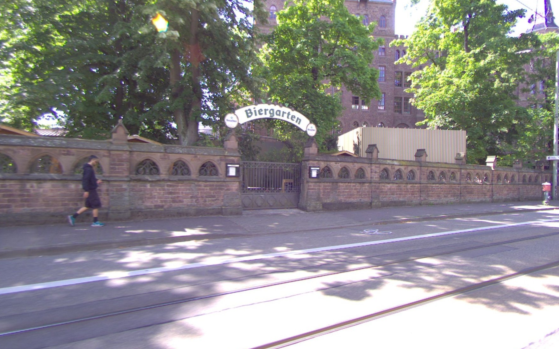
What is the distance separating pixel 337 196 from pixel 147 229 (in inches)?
317

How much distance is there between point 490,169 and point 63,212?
22226 mm

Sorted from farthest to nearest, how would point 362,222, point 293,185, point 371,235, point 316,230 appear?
point 293,185
point 362,222
point 316,230
point 371,235

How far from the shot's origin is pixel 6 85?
13.2 metres

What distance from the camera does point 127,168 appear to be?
30.9 feet

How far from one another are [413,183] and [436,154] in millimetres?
6181

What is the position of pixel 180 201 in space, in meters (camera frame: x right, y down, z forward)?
(-3.24, 0.83, 10.21)

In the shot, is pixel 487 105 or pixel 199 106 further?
pixel 487 105

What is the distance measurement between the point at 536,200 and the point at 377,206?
13.6m

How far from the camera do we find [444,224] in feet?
33.2

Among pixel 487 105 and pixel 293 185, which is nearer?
pixel 293 185

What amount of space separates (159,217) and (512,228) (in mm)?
10596

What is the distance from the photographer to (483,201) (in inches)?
715

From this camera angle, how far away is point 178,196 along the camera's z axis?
1014cm

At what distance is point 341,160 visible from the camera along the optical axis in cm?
1365

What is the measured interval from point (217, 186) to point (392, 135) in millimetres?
13885

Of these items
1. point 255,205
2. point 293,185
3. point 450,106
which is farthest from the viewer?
point 450,106

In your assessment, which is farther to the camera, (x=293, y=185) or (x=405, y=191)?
(x=405, y=191)

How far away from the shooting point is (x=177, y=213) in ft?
33.1

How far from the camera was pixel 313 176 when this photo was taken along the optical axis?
12.8 metres

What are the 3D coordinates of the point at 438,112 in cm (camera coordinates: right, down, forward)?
(1470, -556, 2873)

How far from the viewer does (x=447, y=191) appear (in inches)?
687

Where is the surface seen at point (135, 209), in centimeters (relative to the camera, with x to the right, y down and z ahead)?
(-437, 102, 948)
